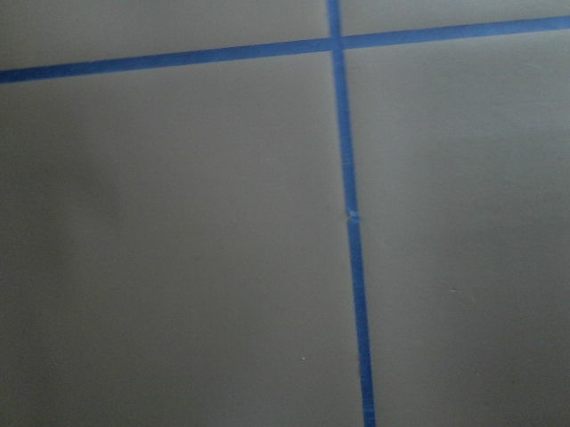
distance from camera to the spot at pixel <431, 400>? Roughly 34.3 cm from the viewpoint.
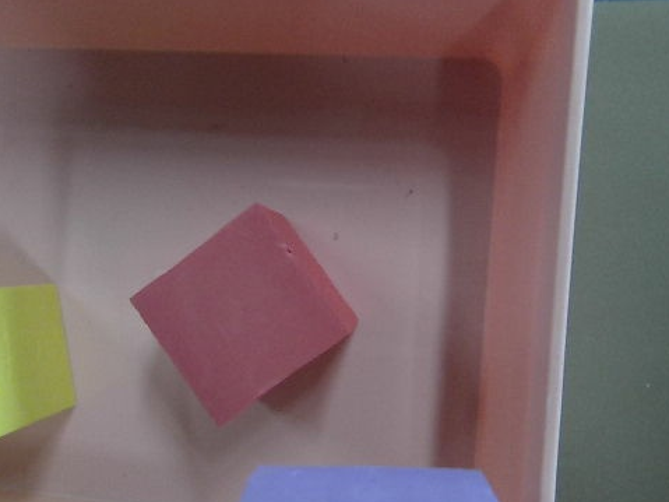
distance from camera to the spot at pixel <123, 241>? Roughly 30.9 cm from the viewpoint.
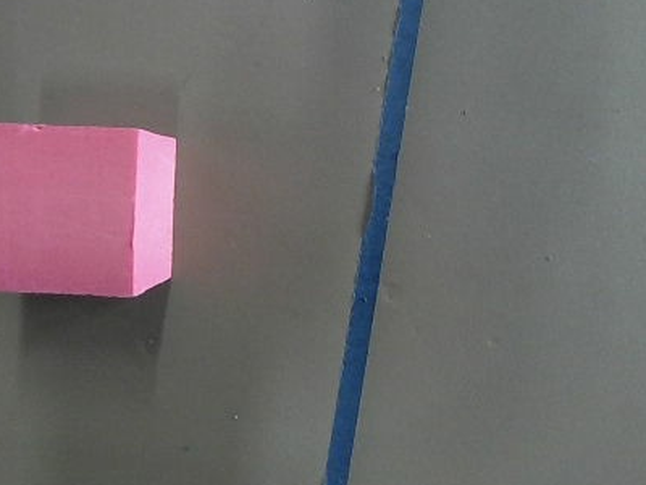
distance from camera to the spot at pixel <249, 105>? Roughly 32.4 cm from the viewpoint.
